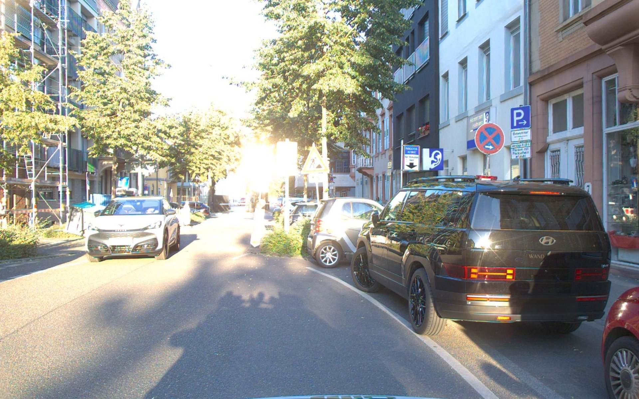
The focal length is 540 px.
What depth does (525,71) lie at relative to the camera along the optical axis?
48.1 ft

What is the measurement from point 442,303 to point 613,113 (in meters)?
7.94

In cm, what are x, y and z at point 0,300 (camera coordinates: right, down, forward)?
(-503, 153, 833)

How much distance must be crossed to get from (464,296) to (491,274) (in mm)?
366

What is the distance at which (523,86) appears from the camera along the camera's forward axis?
14.8 meters

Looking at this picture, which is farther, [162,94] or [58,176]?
[58,176]

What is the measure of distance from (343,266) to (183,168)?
31.4 meters

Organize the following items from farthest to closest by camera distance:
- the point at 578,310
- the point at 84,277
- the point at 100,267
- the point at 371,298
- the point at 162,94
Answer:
the point at 162,94 → the point at 100,267 → the point at 84,277 → the point at 371,298 → the point at 578,310

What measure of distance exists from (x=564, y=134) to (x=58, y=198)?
29164 millimetres

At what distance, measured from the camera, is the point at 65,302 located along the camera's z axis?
7.80m

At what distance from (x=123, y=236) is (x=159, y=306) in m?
6.04

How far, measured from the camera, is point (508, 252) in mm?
5175

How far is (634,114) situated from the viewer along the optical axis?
10.6 m

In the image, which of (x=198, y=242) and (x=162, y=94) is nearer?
(x=198, y=242)

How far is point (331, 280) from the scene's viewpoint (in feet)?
33.0

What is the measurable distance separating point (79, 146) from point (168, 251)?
982 inches

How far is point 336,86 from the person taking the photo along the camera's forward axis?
15.8 m

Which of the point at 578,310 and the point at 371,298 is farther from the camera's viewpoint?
the point at 371,298

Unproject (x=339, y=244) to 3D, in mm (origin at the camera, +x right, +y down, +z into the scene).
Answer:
(348, 1062, 12410)

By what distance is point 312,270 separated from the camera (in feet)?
38.2

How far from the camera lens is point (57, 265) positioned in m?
12.8

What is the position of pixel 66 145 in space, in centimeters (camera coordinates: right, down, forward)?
(-1379, -261, 2868)

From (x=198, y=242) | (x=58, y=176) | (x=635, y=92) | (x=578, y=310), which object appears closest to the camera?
(x=578, y=310)
